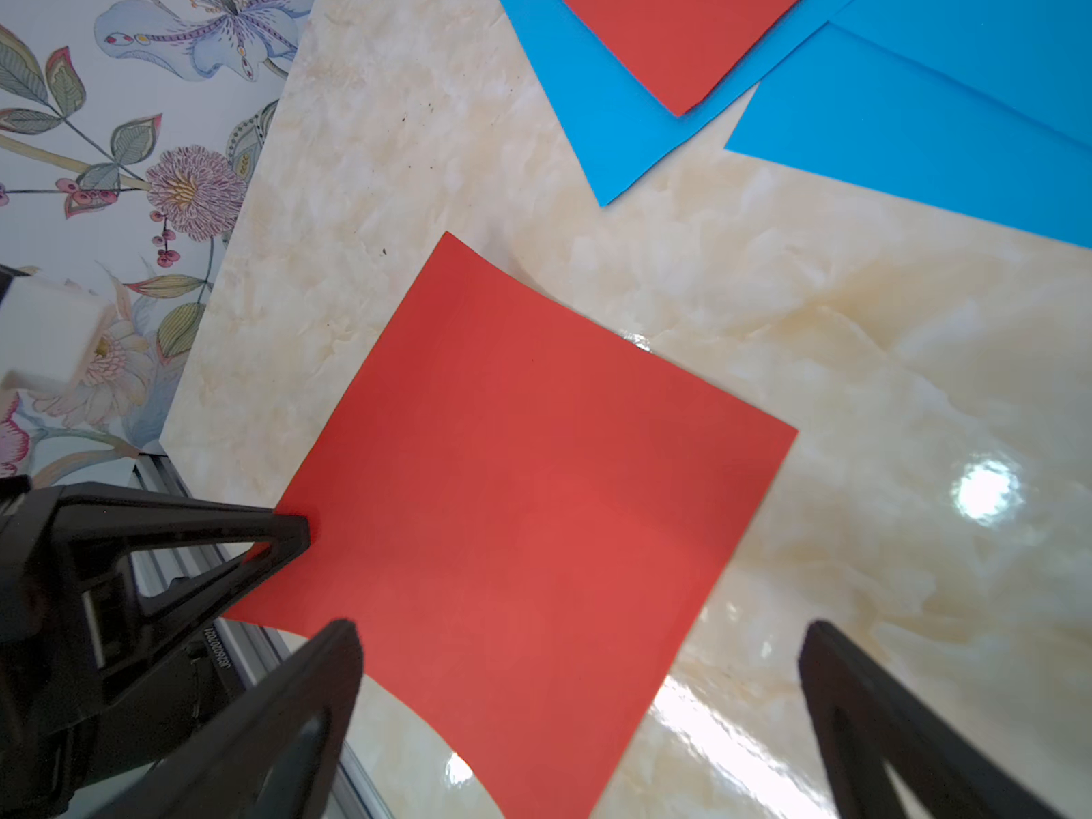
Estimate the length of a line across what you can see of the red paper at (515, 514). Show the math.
True size ≈ 18.9 cm
Edges: (408, 704), (616, 336)
Apparent size = sqrt((616 - 408)^2 + (704 - 336)^2) = 423 px
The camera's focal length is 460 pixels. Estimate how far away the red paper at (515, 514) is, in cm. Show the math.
Depth = focal length * true size / apparent size = 460 * 18.9 / 423 = 20.6 cm
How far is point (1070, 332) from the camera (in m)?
0.128
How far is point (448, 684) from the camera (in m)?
0.213
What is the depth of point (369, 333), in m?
0.312
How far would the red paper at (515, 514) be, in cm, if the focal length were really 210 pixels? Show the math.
Depth = focal length * true size / apparent size = 210 * 18.9 / 423 = 9.4 cm
